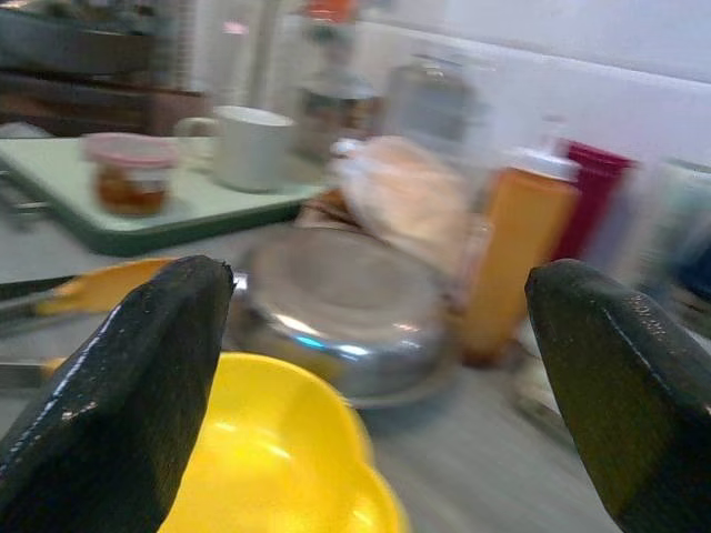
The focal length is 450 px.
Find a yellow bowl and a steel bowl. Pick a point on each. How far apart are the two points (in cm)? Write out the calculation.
Yellow bowl: pixel (280, 463), depth ~ 22.0 cm
Steel bowl: pixel (331, 302), depth ~ 27.8 cm
Gap in the image plane ~ 7.7 cm
Depth gap = 27.8 - 22.0 = 5.8 cm
Total distance = sqrt(gap in the image plane**2 + depth gap**2) = sqrt(7.7**2 + 5.8**2) = 9.6 cm
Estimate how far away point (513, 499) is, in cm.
23.4
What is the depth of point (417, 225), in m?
0.35
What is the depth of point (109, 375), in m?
0.06
